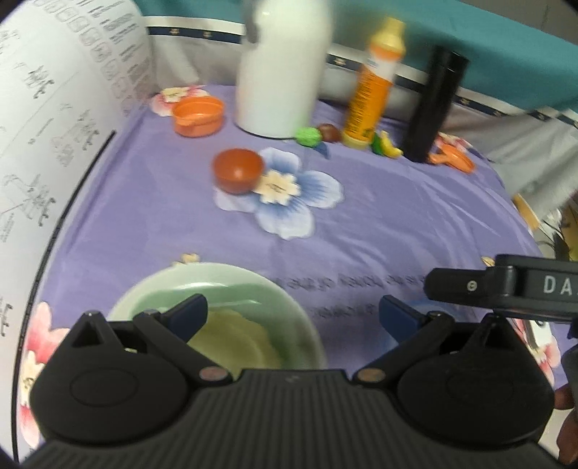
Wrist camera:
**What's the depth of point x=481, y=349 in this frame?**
2.4 inches

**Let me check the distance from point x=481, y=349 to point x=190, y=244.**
10.5 inches

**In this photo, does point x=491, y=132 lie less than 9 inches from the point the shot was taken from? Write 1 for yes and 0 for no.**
0

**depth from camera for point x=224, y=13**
15.1 inches

